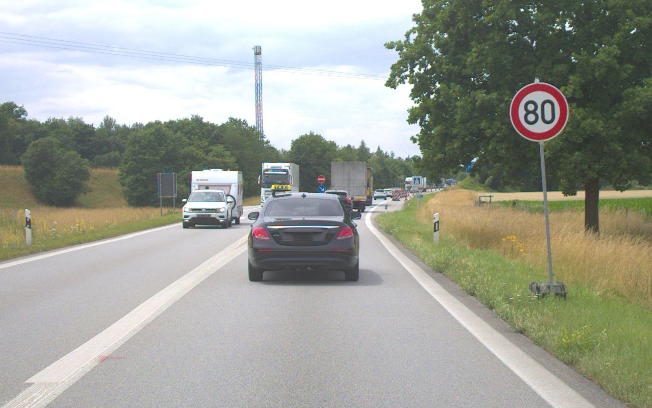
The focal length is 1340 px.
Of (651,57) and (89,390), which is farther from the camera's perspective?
(651,57)

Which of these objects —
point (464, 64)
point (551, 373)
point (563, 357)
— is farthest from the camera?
point (464, 64)

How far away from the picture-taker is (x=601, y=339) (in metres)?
12.5

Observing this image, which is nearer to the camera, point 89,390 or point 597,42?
point 89,390

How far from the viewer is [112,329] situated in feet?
47.5

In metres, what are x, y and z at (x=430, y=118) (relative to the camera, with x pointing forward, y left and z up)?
(44.74, -3.47, 2.83)

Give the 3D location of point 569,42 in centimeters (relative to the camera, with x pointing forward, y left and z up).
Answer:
(3850, -694, 459)

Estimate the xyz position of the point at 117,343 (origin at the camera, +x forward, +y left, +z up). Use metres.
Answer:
(13.25, 2.06, -1.36)

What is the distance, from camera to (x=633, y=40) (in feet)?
120

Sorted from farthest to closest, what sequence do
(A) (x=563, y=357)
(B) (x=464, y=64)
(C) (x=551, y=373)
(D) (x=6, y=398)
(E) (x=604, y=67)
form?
(B) (x=464, y=64)
(E) (x=604, y=67)
(A) (x=563, y=357)
(C) (x=551, y=373)
(D) (x=6, y=398)

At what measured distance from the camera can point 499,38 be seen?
39.0 m

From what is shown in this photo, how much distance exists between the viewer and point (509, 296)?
17.7 metres

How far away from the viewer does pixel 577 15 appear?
3781cm

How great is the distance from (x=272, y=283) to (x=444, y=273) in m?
4.13

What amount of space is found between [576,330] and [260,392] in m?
4.40

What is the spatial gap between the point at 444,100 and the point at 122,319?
2640 cm

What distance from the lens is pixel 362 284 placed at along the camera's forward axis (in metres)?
21.5

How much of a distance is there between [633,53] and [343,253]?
1912 centimetres

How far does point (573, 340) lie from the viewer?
40.5 feet

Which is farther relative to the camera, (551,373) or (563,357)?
(563,357)

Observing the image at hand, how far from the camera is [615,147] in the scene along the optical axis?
36.0 metres

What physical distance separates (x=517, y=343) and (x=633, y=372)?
2.70 meters

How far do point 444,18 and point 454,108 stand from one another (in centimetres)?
327
